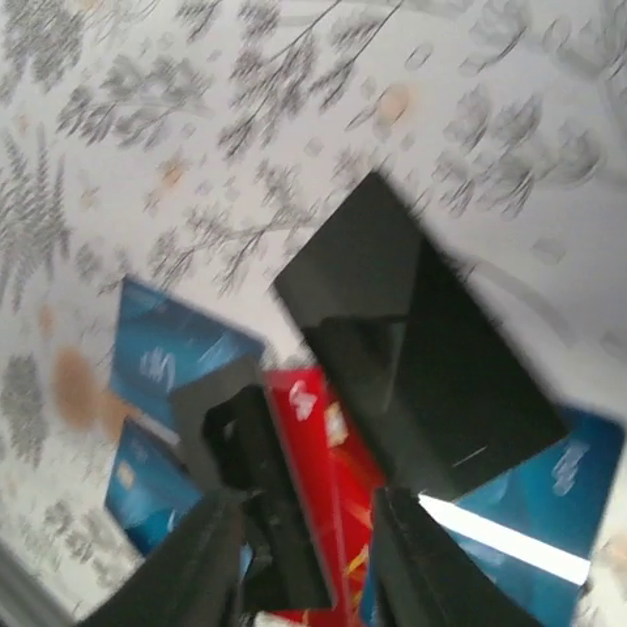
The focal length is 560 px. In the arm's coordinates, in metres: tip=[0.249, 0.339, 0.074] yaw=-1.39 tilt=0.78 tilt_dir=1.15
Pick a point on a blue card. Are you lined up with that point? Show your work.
Blue card: at (544, 502)
Spot straight below the gripper: (471, 444)
Offset right in the image ≈ 0.017 m
Offset up in the image ≈ -0.011 m
Image right, in the arm's axes = (cos(yaw), sin(yaw)) = (cos(-1.39), sin(-1.39)) = (0.180, -0.984)
Image up, in the arm's axes = (-sin(yaw), cos(yaw)) = (0.984, 0.180)
Move = offset right × image right + offset up × image up = 0.017 × (0.180, -0.984) + (-0.011) × (0.984, 0.180) = (-0.008, -0.019) m
Goal = tip + move = (0.249, 0.339) + (-0.008, -0.019) = (0.241, 0.320) m
Distance to move = √((-0.008)² + (-0.019)²) = 0.021 m
Lined up (within 0.02 m)? 0.021 ≥ 0.02, so no
